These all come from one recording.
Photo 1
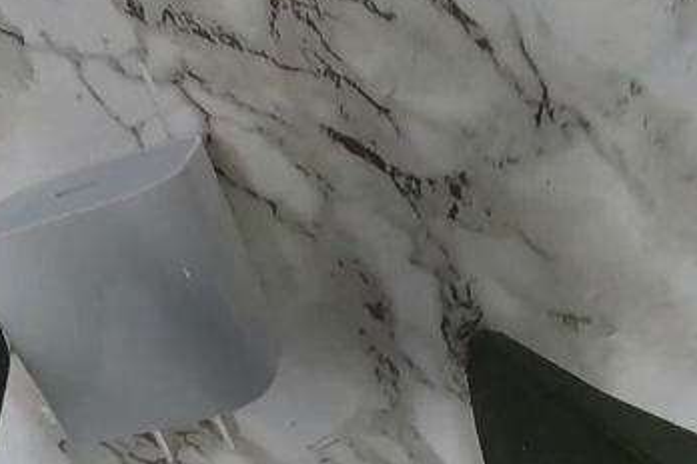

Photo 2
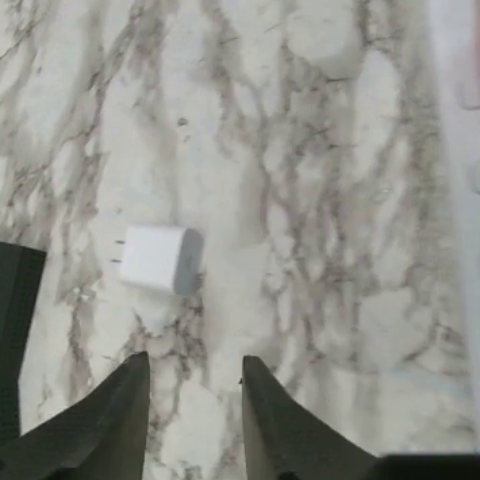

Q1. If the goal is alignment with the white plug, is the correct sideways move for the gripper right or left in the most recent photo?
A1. left

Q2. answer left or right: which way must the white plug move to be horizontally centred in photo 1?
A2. right

